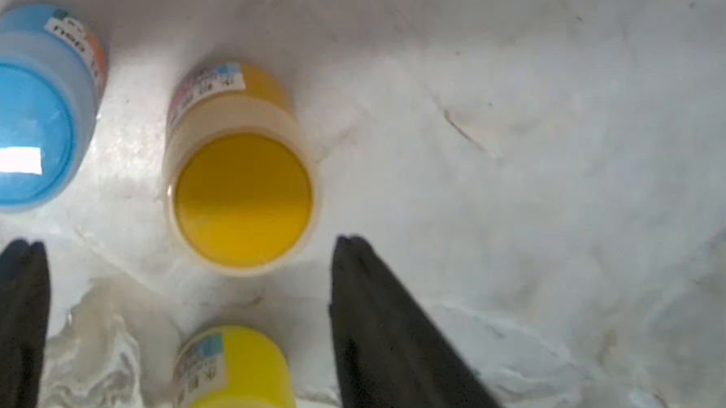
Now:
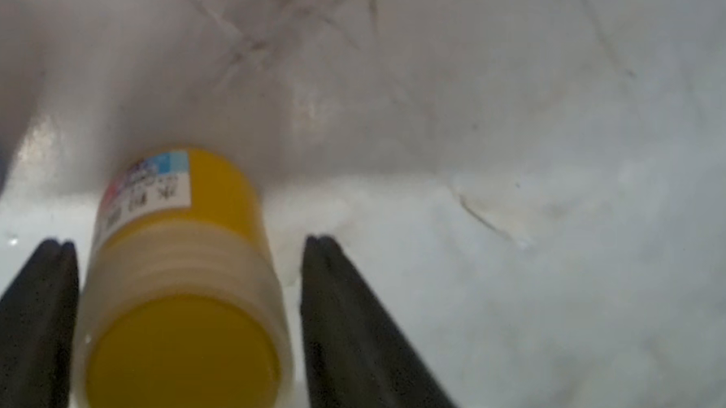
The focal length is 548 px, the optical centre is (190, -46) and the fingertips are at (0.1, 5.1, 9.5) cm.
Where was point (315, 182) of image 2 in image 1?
[333, 89]
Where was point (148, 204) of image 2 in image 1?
[214, 88]
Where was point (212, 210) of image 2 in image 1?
[261, 92]
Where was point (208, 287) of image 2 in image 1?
[263, 130]
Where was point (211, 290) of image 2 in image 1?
[266, 132]
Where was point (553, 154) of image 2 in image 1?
[518, 80]
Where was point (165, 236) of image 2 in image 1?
[229, 104]
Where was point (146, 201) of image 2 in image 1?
[213, 87]
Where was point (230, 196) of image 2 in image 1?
[271, 83]
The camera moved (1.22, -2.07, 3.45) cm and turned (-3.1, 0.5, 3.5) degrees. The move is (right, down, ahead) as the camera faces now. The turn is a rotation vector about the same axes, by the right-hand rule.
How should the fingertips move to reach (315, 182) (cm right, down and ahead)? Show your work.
In image 1: (333, 89)
Lens distortion: small
With the camera's turn undone = (333, 89) rotated by (3.1, -0.5, -3.5) degrees = (333, 49)
Shift in y = 49 - 182 = -133 px
Pixels from centre = 49 - (-46) = 95 px
Depth = (focal length * move down - pixels from centre * move ahead) / shift = (548 * (-2.07) - 95 * 3.45) / (-133) = (-1134.36 - 327.75) / (-133) = -1462.11 / (-133) = 11.0 cm
Right of the camera: about 2.5 cm
Down from the camera: about 4.3 cm
From the fingertips = (right, down, depth) - fingertips = (2.5, 4.3, 11.0) - (0.1, 5.1, 9.5) = (2.4, -0.8, 1.5) cm
Between the fingers? no
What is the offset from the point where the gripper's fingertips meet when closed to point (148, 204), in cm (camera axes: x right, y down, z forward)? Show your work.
In image 1: (214, 88)
Lens distortion: small
With the camera's turn undone = (214, 88) rotated by (3.1, -0.5, -3.5) degrees = (216, 55)
Shift in y = 55 - 204 = -149 px
Pixels from centre = 55 - (-46) = 101 px
Depth = (focal length * move down - pixels from centre * move ahead) / shift = (548 * (-2.07) - 101 * 3.45) / (-149) = (-1134.36 - 348.45) / (-149) = -1482.81 / (-149) = 10.0 cm
Right of the camera: about -0.8 cm
Down from the camera: about 4.2 cm
From the fingertips = (right, down, depth) - fingertips = (-0.8, 4.2, 10.0) - (0.1, 5.1, 9.5) = (-0.9, -0.9, 0.5) cm
Between the fingers? maybe
